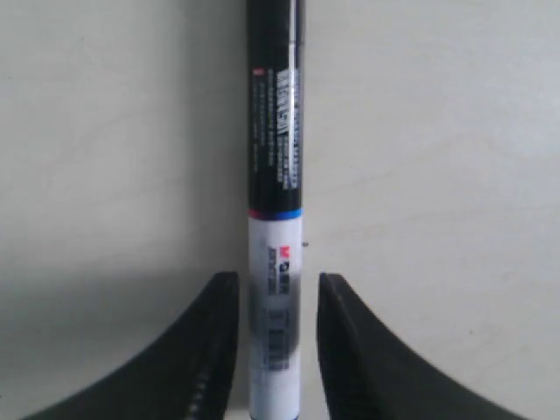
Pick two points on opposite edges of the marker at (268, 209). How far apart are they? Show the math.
Actual size ≈ 1.5 cm
Edges: (248, 209), (302, 209)
Apparent size = 302 - 248 = 54 px
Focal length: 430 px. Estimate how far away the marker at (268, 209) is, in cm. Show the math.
Distance from the camera = focal length * actual size / apparent size = 430 * 1.5 / 54 = 11.9 cm
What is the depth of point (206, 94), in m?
0.123
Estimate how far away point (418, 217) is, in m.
0.136
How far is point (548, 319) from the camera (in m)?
0.152
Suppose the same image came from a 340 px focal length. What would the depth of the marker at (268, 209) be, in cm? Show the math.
Distance from the camera = focal length * actual size / apparent size = 340 * 1.5 / 54 = 9.4 cm
